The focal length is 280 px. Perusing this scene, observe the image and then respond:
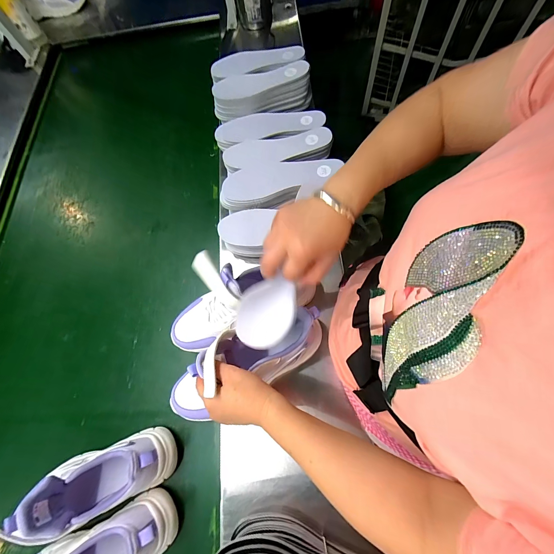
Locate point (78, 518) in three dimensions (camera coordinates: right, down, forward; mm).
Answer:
(-261, 319, 369)

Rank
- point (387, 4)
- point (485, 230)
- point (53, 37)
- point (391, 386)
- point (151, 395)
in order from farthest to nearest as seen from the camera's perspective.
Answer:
1. point (387, 4)
2. point (53, 37)
3. point (151, 395)
4. point (391, 386)
5. point (485, 230)

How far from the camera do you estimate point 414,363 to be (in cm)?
20.5

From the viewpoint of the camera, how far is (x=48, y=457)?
0.482 m

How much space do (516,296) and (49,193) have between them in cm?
92.1

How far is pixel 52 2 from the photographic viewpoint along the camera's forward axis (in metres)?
0.942

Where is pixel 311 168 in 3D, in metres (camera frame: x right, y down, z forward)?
(0.067, -0.211, 0.544)

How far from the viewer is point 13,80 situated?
87.3 centimetres

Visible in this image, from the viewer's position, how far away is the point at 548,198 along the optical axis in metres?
0.162

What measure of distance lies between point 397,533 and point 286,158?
57.6 cm

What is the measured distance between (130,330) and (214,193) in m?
0.352

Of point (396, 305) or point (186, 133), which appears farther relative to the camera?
point (186, 133)

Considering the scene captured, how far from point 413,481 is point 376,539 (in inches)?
2.30

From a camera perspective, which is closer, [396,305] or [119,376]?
[396,305]

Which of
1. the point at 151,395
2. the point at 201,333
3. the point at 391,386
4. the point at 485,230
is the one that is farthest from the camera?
the point at 151,395

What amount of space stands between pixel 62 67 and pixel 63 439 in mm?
1222

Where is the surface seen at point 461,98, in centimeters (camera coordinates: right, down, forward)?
(18.5, -17.9, 28.2)

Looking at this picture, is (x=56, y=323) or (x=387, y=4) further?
(x=387, y=4)

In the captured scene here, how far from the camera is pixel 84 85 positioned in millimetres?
1035

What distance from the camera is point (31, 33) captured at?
0.867 m

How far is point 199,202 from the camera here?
66.8cm

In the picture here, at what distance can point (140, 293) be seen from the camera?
1.940 feet

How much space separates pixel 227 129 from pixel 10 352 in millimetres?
644
